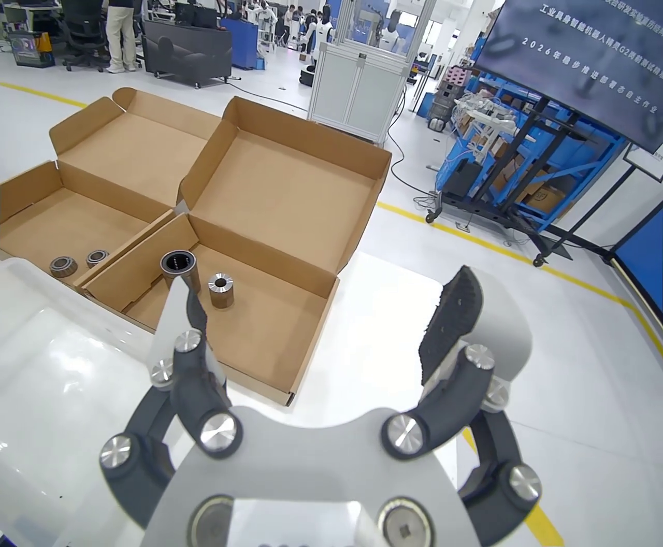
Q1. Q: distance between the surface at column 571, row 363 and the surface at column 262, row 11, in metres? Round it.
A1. 7.1 metres

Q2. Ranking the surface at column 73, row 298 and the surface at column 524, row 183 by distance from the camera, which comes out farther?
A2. the surface at column 524, row 183

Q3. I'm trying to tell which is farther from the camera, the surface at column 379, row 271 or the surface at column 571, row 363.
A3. the surface at column 571, row 363

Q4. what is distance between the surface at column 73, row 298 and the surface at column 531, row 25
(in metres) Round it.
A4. 2.3 metres

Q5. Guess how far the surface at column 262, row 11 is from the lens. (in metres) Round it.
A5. 4.7 metres

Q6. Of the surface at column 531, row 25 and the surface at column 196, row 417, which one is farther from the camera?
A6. the surface at column 531, row 25

